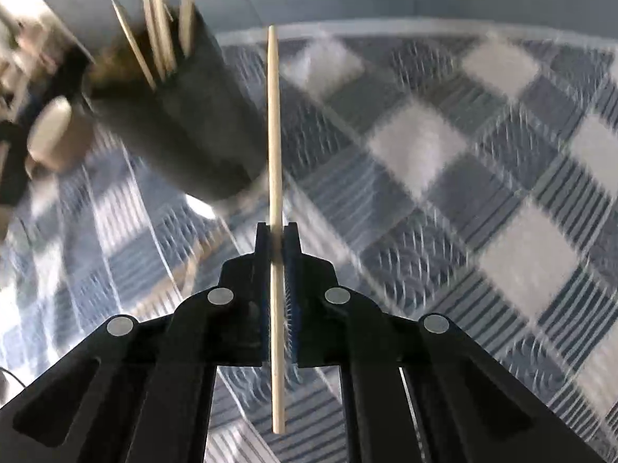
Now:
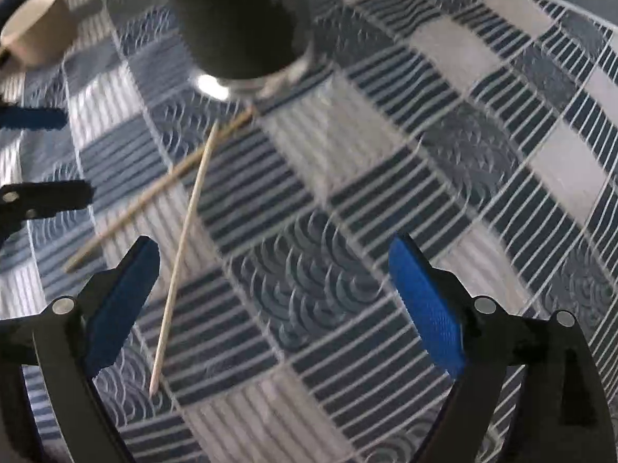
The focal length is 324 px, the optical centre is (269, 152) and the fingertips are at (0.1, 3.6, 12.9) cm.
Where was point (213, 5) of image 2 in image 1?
[176, 161]
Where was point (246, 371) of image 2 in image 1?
[222, 420]
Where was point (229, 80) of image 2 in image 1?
[205, 200]
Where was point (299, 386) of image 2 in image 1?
[256, 434]
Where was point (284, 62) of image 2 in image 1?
[245, 185]
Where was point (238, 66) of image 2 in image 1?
[207, 194]
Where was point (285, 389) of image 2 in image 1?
[246, 435]
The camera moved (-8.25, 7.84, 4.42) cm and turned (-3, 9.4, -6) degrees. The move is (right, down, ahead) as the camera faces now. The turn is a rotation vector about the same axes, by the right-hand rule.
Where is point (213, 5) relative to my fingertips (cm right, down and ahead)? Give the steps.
Match in image 1: (176, 161)
Lens distortion: too large to triangulate
Depth by eye ≈ 18.3 cm
Right of the camera ≈ -3.5 cm
Down from the camera ≈ -9.1 cm
From the fingertips = (right, down, depth) - fingertips = (-3.5, -9.1, 18.3) - (0.1, 3.6, 12.9) = (-3.6, -12.7, 5.4) cm
Would closing now pinch that exact spot? no
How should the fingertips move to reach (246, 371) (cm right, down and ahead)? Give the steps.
Match in image 1: (222, 420)
Lens distortion: too large to triangulate
Depth by eye ≈ 15.5 cm
Right of the camera ≈ -1.3 cm
Down from the camera ≈ 12.6 cm
From the fingertips = (right, down, depth) - fingertips = (-1.3, 12.6, 15.5) - (0.1, 3.6, 12.9) = (-1.4, 9.0, 2.6) cm
Would closing now pinch that exact spot? no
